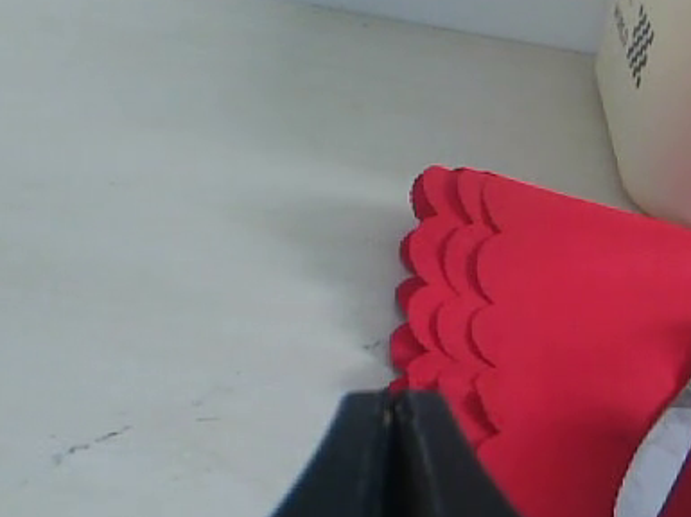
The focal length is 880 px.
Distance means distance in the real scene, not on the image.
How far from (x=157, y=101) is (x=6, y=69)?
0.092 metres

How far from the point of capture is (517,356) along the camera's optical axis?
38.4cm

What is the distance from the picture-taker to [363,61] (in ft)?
1.997

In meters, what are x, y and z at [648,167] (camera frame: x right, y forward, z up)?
(0.172, 0.493, 0.051)

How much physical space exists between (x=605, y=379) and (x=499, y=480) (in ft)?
0.256

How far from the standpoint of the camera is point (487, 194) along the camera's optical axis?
0.443 meters

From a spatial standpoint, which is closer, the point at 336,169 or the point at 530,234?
the point at 530,234

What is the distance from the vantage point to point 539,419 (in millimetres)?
358

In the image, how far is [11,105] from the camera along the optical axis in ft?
1.677

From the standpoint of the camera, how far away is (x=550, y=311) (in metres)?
0.408

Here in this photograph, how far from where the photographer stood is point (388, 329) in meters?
0.401

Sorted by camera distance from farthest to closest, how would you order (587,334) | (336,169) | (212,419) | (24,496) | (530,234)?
(336,169) > (530,234) > (587,334) > (212,419) > (24,496)

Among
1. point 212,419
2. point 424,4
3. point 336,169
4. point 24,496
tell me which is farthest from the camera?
point 424,4

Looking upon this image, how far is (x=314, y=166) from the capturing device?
0.500m

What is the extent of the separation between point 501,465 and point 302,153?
235mm

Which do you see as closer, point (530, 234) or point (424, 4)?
point (530, 234)

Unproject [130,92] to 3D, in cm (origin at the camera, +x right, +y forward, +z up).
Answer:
(-13.0, 53.8, 10.0)

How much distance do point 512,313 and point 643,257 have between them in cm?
9.0

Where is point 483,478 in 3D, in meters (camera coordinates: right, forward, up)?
(0.014, 0.093, -0.023)

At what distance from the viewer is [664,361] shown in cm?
39.5

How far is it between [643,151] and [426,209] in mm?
142

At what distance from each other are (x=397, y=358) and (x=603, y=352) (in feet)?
0.311

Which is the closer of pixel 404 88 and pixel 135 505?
pixel 135 505
